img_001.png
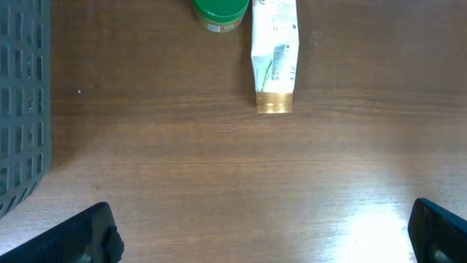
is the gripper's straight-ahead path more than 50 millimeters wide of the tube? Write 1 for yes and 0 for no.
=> 0
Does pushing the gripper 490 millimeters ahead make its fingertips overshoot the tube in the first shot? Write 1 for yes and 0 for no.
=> 1
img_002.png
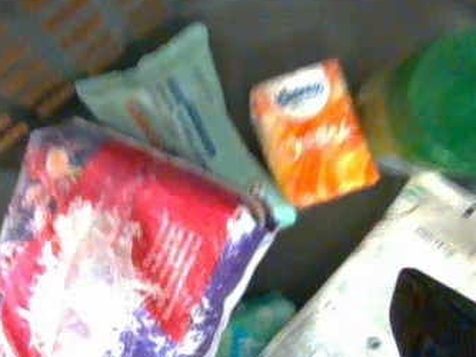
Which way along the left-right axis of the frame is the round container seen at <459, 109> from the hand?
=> Right
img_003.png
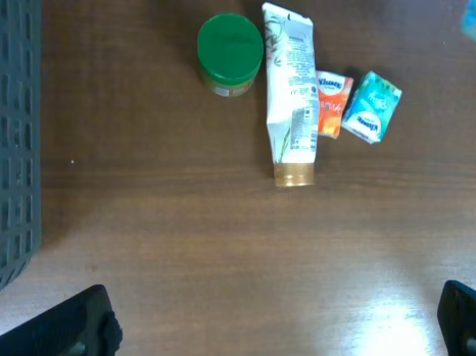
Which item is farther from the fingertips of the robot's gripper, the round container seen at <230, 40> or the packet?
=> The packet
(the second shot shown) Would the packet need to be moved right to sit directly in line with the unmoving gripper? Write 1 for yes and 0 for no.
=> 0
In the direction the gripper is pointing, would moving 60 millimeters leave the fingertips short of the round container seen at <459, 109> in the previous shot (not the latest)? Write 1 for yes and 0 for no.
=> 1
